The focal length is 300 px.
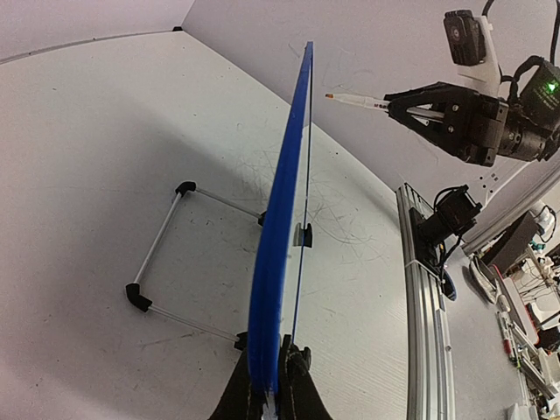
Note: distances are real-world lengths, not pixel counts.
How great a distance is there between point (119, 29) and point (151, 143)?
1.226 ft

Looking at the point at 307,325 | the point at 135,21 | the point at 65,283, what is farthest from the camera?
the point at 135,21

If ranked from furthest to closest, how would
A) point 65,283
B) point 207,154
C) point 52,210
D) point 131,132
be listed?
point 207,154 > point 131,132 > point 52,210 > point 65,283

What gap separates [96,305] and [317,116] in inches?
26.30

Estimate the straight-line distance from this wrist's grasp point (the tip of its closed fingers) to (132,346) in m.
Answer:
0.154

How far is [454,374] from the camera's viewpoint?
37.6 centimetres

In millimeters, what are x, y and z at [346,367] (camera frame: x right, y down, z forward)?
(82, 179, 288)

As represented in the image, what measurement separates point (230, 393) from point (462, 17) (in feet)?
1.024

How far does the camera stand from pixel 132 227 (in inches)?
10.17

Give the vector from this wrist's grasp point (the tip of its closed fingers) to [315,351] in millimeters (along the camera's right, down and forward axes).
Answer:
(44, 100, 188)

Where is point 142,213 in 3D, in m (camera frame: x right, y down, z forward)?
(-0.128, 0.009, 0.275)

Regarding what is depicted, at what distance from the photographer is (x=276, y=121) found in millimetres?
590

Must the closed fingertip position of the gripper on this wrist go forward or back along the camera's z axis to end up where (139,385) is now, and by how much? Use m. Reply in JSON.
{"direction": "forward", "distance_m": 0.080}

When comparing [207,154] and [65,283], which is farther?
[207,154]

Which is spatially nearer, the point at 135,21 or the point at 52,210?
the point at 52,210

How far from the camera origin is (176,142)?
372 mm

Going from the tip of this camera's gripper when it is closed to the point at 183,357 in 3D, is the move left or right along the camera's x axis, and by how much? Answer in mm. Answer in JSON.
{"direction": "left", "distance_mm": 71}

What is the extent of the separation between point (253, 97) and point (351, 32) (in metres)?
0.285

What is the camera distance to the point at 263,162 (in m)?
0.460

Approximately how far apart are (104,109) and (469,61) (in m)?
0.420

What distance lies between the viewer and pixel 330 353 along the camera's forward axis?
0.289m

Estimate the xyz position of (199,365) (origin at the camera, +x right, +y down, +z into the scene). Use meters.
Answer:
(-0.059, 0.129, 0.211)

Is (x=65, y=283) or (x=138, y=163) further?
(x=138, y=163)

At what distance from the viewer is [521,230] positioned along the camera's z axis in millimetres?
1093

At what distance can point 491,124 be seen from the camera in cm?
20.8

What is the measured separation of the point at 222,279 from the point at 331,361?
0.476 feet

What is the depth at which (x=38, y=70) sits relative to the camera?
29.9 centimetres
